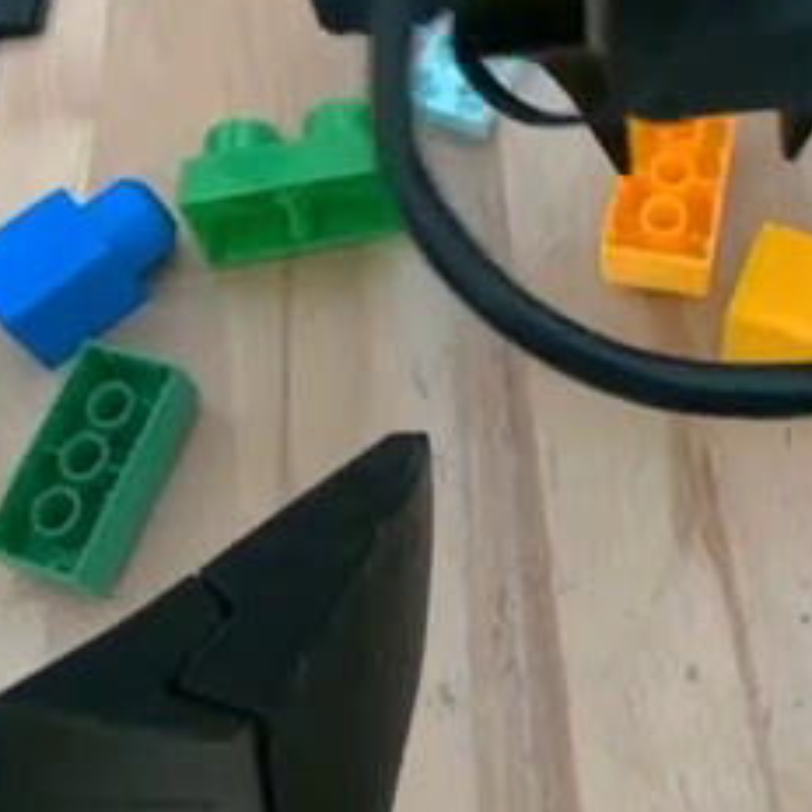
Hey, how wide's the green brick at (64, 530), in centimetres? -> It's about 3.7 cm across.
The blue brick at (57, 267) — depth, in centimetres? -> 32.9 cm, roughly.
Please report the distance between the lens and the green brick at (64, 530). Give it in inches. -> I'd say 11.7 in.
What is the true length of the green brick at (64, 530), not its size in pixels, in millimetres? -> I'd guess 64 mm.
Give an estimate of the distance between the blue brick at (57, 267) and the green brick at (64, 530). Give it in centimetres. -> Just about 7.8 cm.
